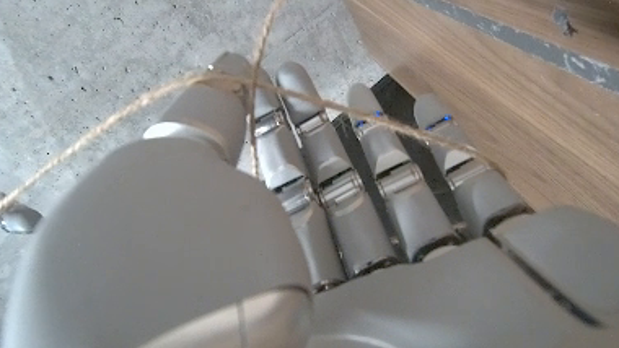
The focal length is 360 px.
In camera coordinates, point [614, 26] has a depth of 20 centimetres.
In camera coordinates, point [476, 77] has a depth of 40 centimetres.
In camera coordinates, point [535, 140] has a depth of 36 centimetres.
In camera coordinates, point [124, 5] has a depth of 73 centimetres.
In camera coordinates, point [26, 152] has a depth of 83 centimetres.
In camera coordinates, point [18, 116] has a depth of 79 centimetres.
